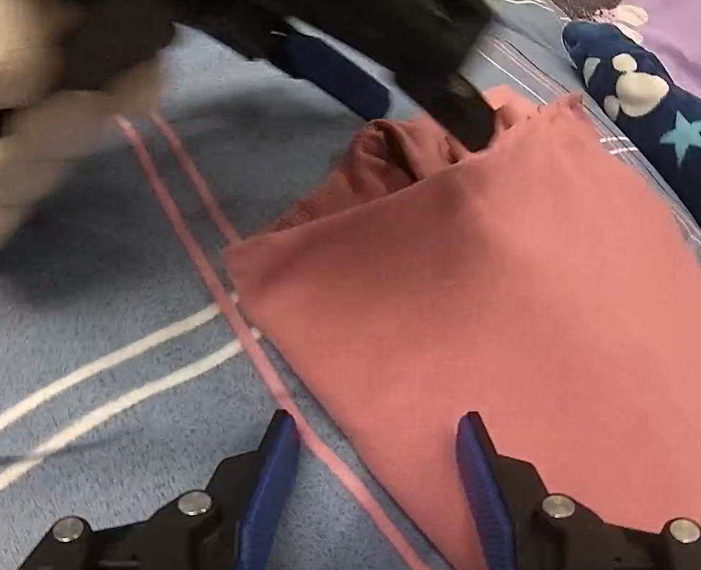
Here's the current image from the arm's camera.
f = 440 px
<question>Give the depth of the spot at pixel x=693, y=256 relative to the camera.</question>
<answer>24.7 cm</answer>
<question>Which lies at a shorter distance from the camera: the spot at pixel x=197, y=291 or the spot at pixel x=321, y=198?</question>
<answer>The spot at pixel x=197, y=291</answer>
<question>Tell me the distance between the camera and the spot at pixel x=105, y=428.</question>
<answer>9.7 cm</answer>
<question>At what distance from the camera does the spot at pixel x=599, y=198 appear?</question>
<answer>22.4 cm</answer>
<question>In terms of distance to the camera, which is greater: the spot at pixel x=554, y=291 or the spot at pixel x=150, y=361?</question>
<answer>The spot at pixel x=554, y=291</answer>
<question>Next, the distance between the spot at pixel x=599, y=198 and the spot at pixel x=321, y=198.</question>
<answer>17.1 cm</answer>
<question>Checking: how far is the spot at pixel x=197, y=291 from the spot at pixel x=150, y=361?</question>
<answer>2.6 cm</answer>
